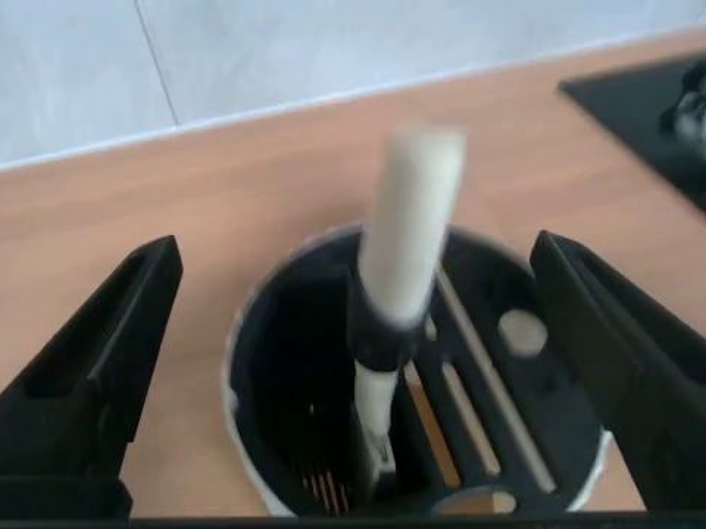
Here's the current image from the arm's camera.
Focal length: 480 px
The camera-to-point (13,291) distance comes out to 423 millimeters.
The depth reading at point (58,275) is 436 millimeters.
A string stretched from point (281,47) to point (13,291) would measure 407 millimeters.
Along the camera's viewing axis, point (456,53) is 668 millimeters out.
